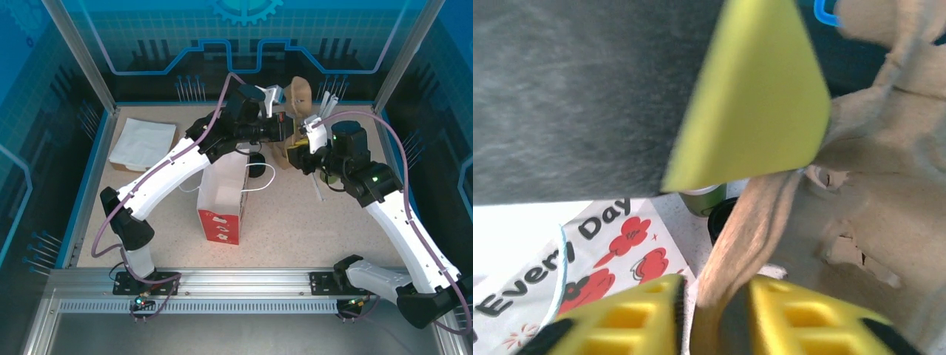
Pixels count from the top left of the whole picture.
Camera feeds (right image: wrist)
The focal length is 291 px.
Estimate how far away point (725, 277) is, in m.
0.072
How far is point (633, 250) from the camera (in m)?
0.252
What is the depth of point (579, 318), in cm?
6.3
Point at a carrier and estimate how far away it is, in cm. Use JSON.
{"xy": [742, 229], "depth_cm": 6.9}
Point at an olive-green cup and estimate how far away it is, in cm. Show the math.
Position in the image: (704, 199)
Edges: (686, 205), (725, 198)
Size in pixels = √((725 - 686)² + (205 - 198)²) = 40 px
Physical size ≈ 5.9 cm
Distance = focal length × physical size / size in pixels = 291 × 5.9 / 40 = 42.9 cm
